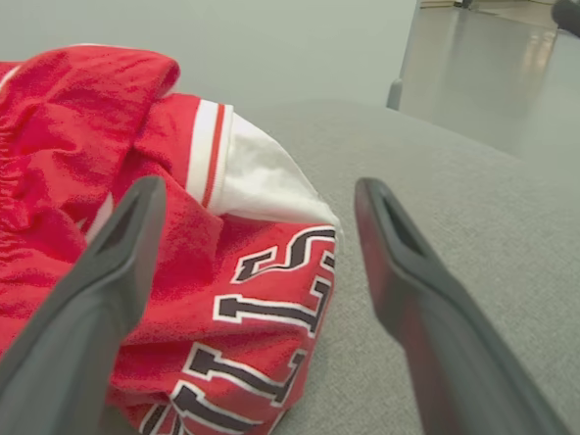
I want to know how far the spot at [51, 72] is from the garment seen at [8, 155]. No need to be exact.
4 centimetres.
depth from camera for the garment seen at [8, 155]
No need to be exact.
17 centimetres.
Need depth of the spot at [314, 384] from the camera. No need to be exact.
26 centimetres.
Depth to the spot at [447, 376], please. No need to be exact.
7 centimetres.
